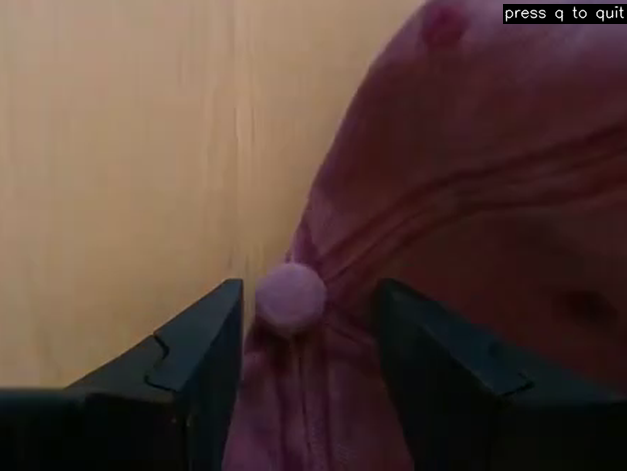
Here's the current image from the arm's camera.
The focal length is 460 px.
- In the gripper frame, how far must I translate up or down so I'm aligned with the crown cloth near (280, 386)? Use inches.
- 0.7 inches down.
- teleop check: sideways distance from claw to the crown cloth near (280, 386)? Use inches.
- 0.3 inches to the left.
